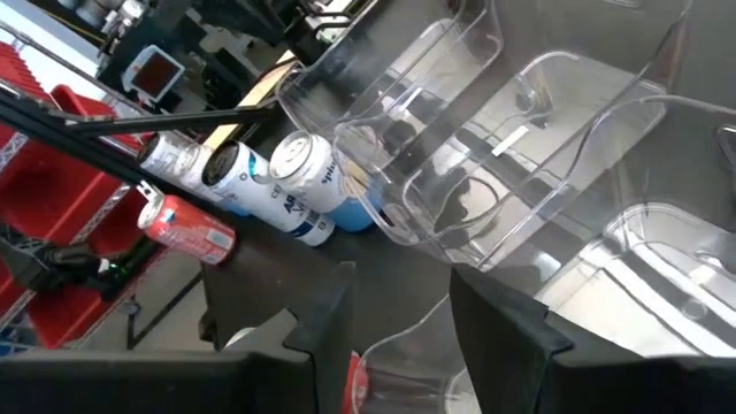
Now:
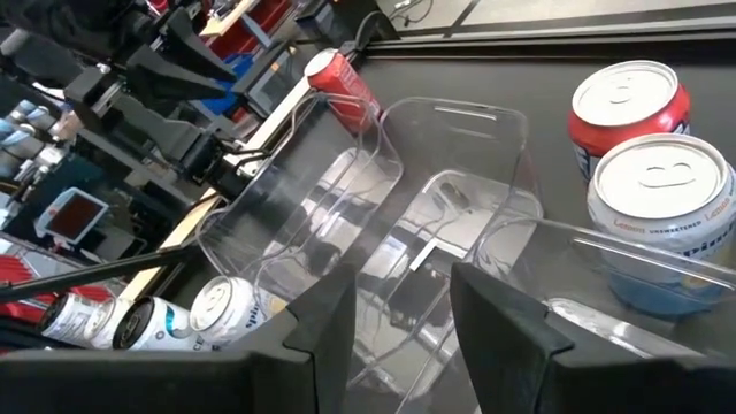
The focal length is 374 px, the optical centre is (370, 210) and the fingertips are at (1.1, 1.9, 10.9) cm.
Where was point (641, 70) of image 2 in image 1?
out of view
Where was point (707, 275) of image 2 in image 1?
out of view
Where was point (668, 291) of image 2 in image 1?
out of view
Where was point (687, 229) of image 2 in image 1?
out of view
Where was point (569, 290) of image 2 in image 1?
[681, 197]
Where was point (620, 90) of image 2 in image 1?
out of view
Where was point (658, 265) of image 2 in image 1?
out of view
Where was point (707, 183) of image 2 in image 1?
out of view
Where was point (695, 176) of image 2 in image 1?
out of view
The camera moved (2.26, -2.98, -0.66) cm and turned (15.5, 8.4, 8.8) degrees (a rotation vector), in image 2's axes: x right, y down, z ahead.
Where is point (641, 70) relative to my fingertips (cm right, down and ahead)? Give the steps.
In image 1: out of view, so can't triangulate
Depth by eye ≈ 23.5 cm
Right of the camera ≈ 17.3 cm
Down from the camera ≈ -8.9 cm
From the fingertips = (right, down, depth) − fingertips = (17.3, -8.9, 23.5) − (1.1, 1.9, 10.9) = (16.2, -10.8, 12.6) cm
Between the fingers? no
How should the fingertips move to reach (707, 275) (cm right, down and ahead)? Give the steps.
In image 1: out of view, so can't triangulate
Depth by eye ≈ 17.7 cm
Right of the camera ≈ 16.2 cm
Down from the camera ≈ 3.1 cm
From the fingertips = (right, down, depth) − fingertips = (16.2, 3.1, 17.7) − (1.1, 1.9, 10.9) = (15.1, 1.2, 6.8) cm
Between the fingers? no
